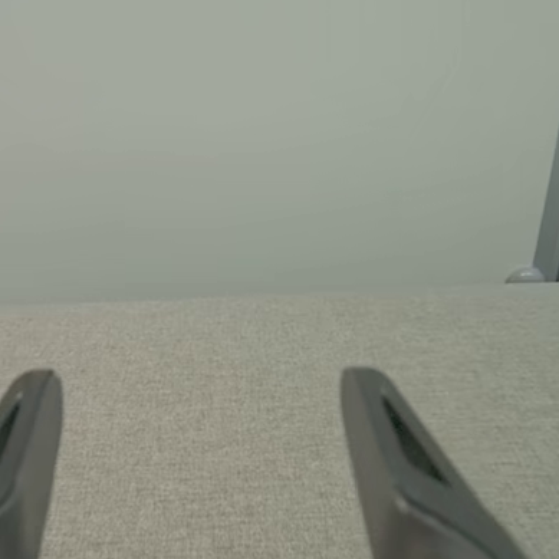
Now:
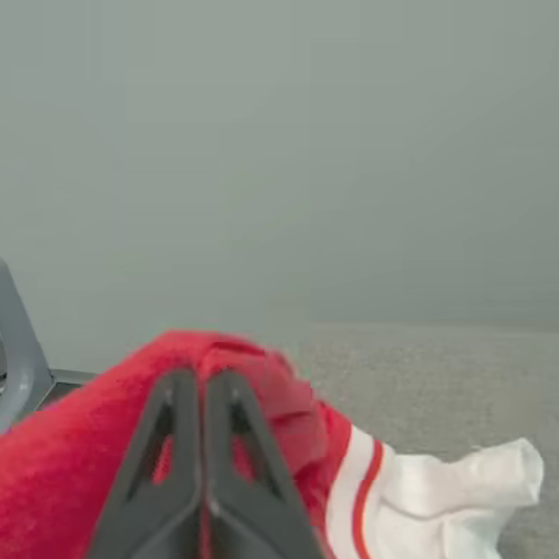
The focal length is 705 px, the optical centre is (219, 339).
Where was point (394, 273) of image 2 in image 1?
[24, 302]
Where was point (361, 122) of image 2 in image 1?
out of view
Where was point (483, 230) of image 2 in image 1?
[86, 259]
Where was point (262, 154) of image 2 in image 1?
out of view
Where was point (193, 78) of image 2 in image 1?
out of view
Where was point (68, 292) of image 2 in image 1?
out of view
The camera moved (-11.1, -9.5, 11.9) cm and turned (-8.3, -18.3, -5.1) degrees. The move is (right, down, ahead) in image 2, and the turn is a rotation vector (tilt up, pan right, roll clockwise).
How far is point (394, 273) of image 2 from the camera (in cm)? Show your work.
Match in image 1: (24, 302)
Lens distortion: small
With the camera's turn undone = (24, 302) rotated by (8.3, 18.3, 5.1) degrees = (261, 193)
Shift in x = 261 − 394 = -133 px
Pixels from centre = 261 − 219 = 42 px
Depth = (focal length × move right − pixels from centre × move ahead) ÷ shift = (705 × (-11.1) − 42 × 11.9) ÷ (-133) = (-7825.5 − 499.8) ÷ (-133) = -8325.3 ÷ (-133) = 62.6 cm
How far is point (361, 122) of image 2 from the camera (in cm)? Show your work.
Match in image 1: out of view, so can't triangulate
Depth ≈ 55.2 cm
